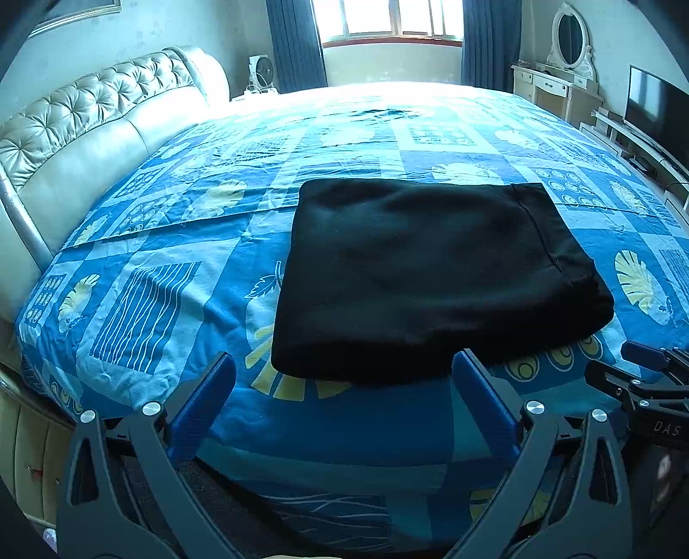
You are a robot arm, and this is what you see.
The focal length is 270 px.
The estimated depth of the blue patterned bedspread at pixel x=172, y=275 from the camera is 28.3 cm.
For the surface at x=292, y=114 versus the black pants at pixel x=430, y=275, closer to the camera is the black pants at pixel x=430, y=275.
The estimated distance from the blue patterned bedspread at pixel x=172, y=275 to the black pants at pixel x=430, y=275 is 29.5 cm.
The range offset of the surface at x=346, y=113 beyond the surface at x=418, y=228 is 47.4 cm.
